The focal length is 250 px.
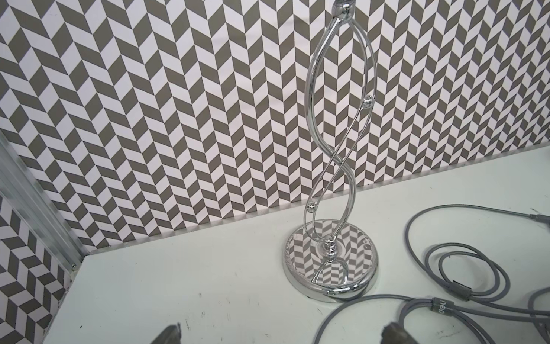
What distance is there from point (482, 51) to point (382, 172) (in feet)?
0.864

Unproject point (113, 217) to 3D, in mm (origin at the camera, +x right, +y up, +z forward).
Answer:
(-302, -83, 455)

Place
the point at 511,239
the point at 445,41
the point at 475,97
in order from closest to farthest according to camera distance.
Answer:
1. the point at 511,239
2. the point at 445,41
3. the point at 475,97

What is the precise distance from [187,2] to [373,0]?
0.272m

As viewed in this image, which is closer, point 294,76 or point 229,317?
point 229,317

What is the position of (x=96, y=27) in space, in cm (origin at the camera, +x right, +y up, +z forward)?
(-23.0, 17.2, 33.0)

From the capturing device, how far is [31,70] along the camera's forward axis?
33.3 centimetres

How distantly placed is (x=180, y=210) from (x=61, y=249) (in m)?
0.207

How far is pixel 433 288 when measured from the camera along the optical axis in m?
0.344

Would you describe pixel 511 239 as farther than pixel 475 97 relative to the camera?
No

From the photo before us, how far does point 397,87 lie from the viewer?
0.476 meters

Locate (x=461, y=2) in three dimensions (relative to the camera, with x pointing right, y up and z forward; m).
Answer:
(0.301, 0.257, 0.432)

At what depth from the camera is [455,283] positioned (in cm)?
33.6

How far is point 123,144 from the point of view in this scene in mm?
402

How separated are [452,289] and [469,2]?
1.398 feet

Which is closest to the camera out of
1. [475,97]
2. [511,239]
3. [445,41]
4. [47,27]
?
[47,27]

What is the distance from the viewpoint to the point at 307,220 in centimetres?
47.8

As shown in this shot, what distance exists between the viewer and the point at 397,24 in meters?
0.425

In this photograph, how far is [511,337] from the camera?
0.285 metres

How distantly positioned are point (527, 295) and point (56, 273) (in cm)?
71.9

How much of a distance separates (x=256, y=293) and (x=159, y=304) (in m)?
0.146

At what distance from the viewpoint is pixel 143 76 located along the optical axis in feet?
1.208

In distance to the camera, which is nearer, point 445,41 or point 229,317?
point 229,317
